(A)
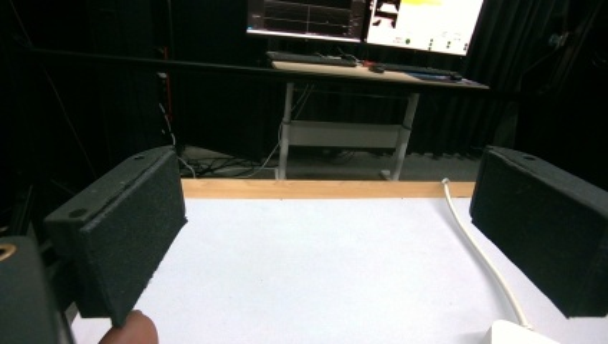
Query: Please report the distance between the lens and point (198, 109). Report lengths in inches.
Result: 84.1 inches
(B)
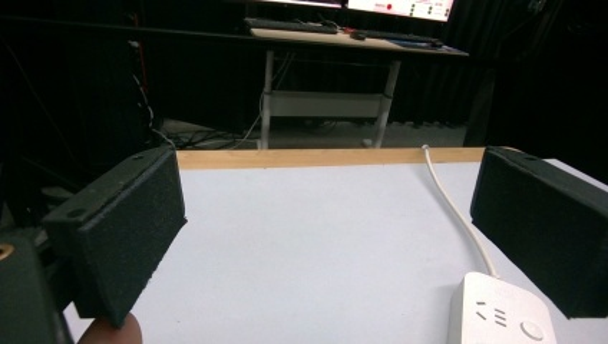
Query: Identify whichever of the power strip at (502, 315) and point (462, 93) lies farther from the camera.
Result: point (462, 93)
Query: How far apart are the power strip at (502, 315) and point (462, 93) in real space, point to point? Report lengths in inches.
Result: 112.2 inches
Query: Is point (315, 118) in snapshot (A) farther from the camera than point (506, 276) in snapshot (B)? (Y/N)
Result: Y
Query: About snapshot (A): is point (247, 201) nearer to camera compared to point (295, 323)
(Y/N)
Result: N
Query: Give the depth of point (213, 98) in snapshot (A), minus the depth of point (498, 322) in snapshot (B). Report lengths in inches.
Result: 72.0 inches
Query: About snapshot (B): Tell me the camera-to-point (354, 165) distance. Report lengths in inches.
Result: 20.9 inches
